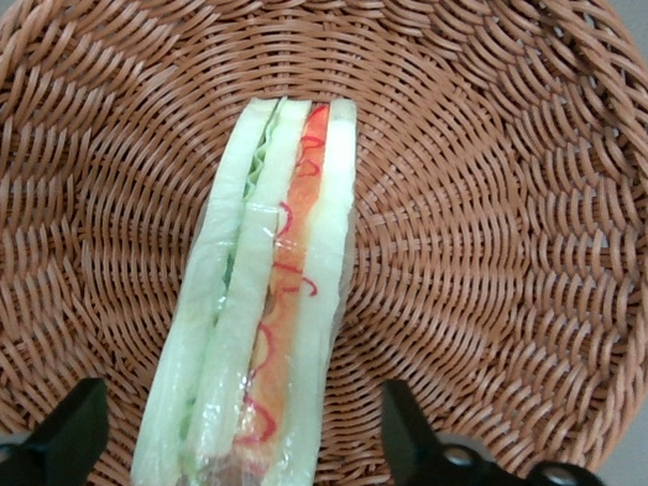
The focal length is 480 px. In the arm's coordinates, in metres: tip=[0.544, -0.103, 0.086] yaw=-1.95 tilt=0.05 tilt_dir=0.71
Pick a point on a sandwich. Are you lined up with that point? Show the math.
Sandwich: pixel (264, 328)
Spot straight below the gripper: (248, 387)
Error right in the picture: about 0.007 m
Error up in the picture: about 0.030 m
Picture right, in the arm's axes = (cos(yaw), sin(yaw)) = (cos(-1.95), sin(-1.95)) = (-0.370, -0.929)
Picture up, in the arm's axes = (-sin(yaw), cos(yaw)) = (0.929, -0.370)
Move = error right * picture right + error up * picture up = 0.007 * (-0.370, -0.929) + 0.030 * (0.929, -0.370) = (0.025, -0.018) m
Goal = tip + move = (0.544, -0.103) + (0.025, -0.018) = (0.569, -0.121) m
Distance to move = sqrt(0.025^2 + (-0.018)^2) = 0.031 m
Lined up (within 0.02 m)? 0.031 >= 0.02, so no
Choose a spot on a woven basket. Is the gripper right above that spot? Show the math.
Woven basket: pixel (480, 178)
Spot straight below the gripper: (248, 387)
Error right in the picture: about 0.099 m
Error up in the picture: about 0.068 m
Picture right, in the arm's axes = (cos(yaw), sin(yaw)) = (cos(-1.95), sin(-1.95)) = (-0.370, -0.929)
Picture up, in the arm's axes = (-sin(yaw), cos(yaw)) = (0.929, -0.370)
Move = error right * picture right + error up * picture up = 0.099 * (-0.370, -0.929) + 0.068 * (0.929, -0.370) = (0.027, -0.117) m
Goal = tip + move = (0.544, -0.103) + (0.027, -0.117) = (0.571, -0.220) m
Distance to move = sqrt(0.027^2 + (-0.117)^2) = 0.120 m
Lined up (within 0.02 m)? 0.120 >= 0.02, so no
